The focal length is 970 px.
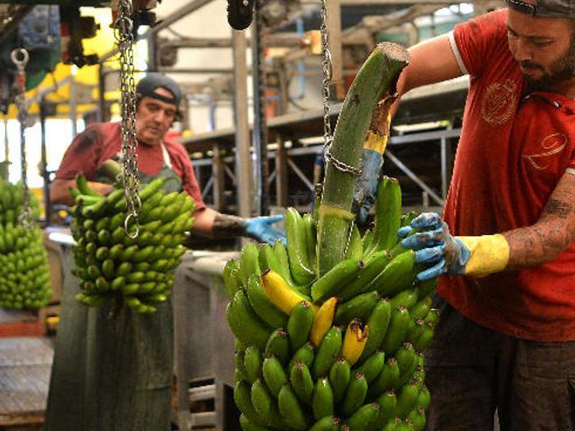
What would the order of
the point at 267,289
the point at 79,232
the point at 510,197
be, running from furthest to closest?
the point at 79,232, the point at 510,197, the point at 267,289

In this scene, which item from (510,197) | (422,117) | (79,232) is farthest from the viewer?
(422,117)

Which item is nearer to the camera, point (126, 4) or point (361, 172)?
point (361, 172)

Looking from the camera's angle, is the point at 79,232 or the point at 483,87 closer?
the point at 483,87

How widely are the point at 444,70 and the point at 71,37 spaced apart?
8.04 ft

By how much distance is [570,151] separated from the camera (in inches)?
95.0

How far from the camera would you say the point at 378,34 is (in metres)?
8.98

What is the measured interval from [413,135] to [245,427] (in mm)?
3276

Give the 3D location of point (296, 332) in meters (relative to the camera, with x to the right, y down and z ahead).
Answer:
(0.02, 0.22, 1.86)

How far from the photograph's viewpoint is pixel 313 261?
208 centimetres

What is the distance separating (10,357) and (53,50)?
1966 mm

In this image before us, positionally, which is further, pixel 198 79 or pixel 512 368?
pixel 198 79

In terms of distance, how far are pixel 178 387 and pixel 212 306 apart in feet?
2.12

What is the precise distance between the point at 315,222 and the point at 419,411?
0.47 meters

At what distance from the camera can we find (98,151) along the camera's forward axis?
14.6 feet

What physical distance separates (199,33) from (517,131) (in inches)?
492

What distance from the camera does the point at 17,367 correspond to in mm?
5788

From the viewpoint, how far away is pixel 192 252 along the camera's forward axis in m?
5.23

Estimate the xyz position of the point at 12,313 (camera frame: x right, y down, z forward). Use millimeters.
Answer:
(-2175, 772, 7627)

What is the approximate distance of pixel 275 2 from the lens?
23.2 feet

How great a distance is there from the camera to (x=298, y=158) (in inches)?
264

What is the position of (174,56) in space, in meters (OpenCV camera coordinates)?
(-1.06, -1.50, 9.05)

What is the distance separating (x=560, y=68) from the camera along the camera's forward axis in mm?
2386
